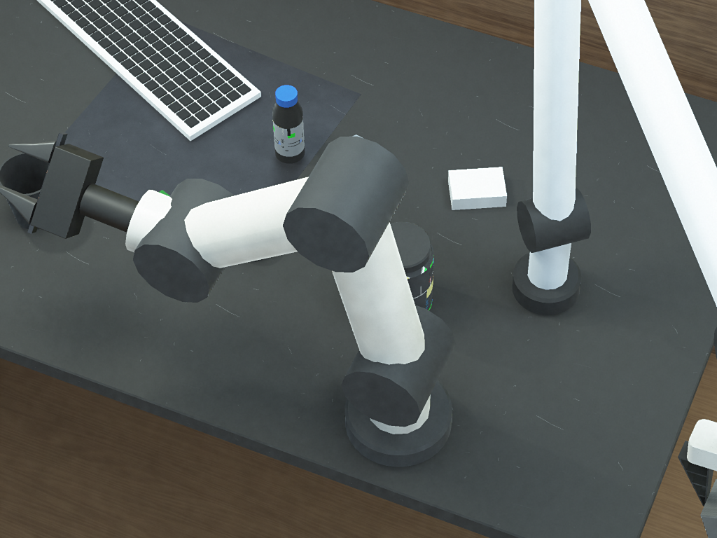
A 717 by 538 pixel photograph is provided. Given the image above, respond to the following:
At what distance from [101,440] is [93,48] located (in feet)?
2.369

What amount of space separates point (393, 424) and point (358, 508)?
32.01 inches

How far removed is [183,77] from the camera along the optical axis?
2.692 m

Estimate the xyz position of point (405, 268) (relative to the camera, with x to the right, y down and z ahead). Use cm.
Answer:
(5.9, 0.0, 234.2)

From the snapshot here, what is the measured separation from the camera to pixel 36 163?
8.285 feet

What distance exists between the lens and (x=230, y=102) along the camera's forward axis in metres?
2.661

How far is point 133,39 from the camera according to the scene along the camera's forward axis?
8.990 ft

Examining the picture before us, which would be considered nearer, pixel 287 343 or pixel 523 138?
pixel 287 343

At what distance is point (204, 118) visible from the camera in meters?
2.643

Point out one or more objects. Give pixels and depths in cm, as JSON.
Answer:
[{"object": "keyboard", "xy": [159, 59], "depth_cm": 271.4}]

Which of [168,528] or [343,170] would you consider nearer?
[343,170]

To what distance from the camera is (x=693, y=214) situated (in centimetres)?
182.5

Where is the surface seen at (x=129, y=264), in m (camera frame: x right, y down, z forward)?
(-0.309, -0.006, 2.505)

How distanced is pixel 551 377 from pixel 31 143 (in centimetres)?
72.1

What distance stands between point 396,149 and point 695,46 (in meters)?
0.465

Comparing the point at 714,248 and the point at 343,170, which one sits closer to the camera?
the point at 714,248

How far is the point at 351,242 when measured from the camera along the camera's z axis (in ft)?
6.541

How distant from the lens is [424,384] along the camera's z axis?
2195mm
